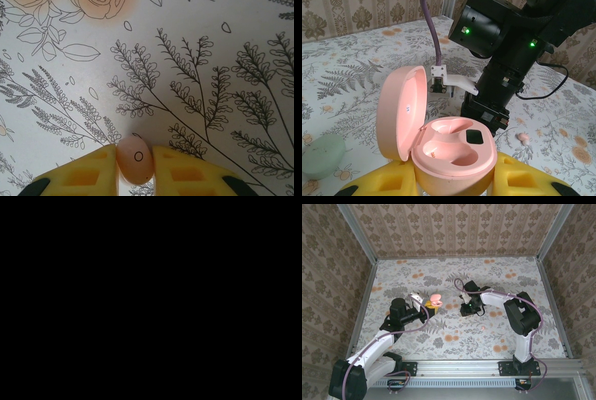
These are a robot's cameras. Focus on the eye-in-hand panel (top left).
What distance is the pink earbud near (x=134, y=163) from the robot's fingertips, in mm? Just the number. 9
